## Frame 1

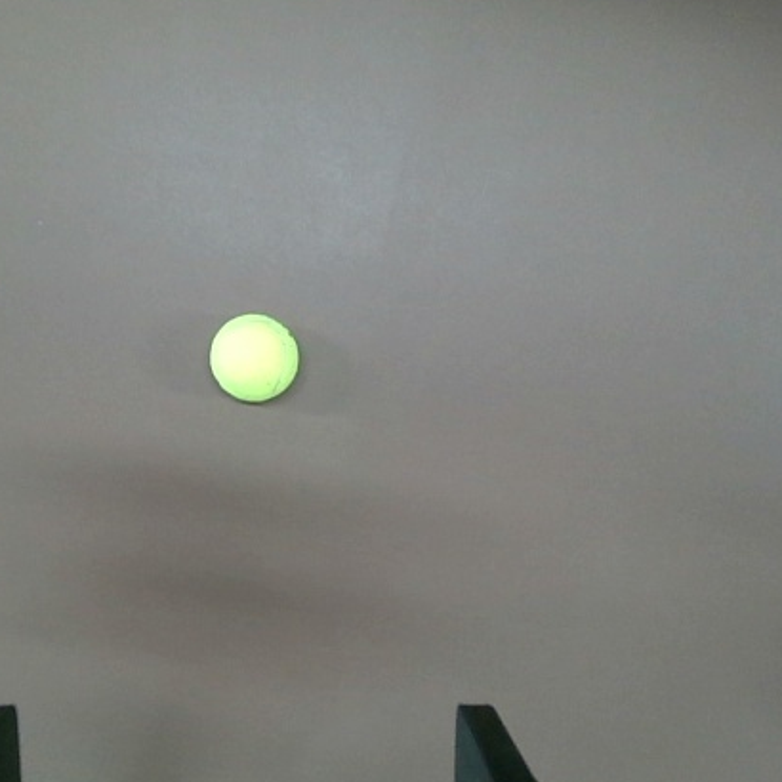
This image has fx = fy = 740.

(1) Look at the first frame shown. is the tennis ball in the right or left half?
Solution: left
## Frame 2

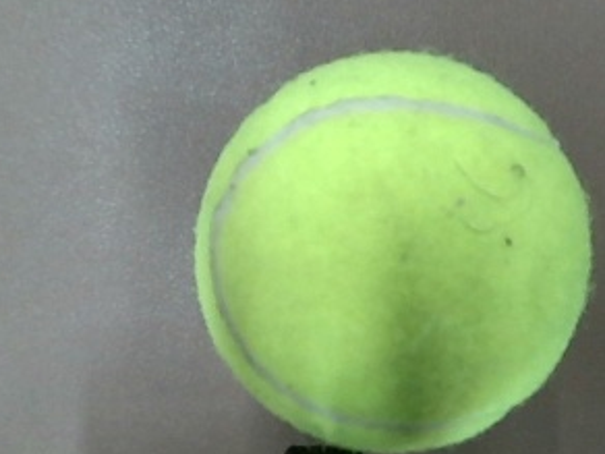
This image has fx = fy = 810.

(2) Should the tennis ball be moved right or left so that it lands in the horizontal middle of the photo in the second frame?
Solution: left
